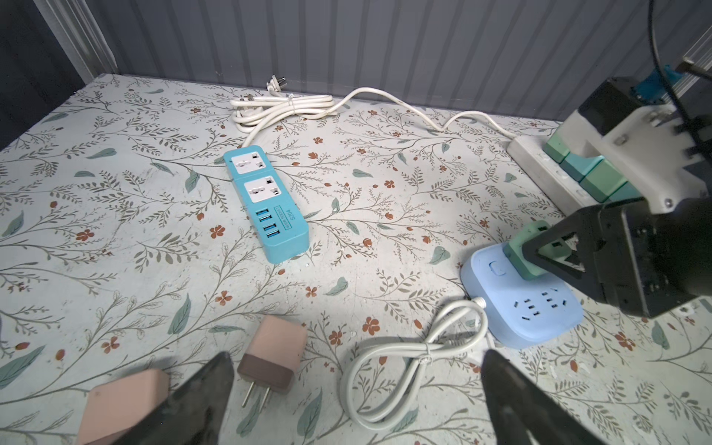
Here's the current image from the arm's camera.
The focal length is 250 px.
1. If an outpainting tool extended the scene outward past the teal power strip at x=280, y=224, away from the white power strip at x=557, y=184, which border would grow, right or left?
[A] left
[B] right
[A] left
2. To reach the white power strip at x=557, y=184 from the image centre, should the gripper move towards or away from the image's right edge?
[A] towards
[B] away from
[A] towards
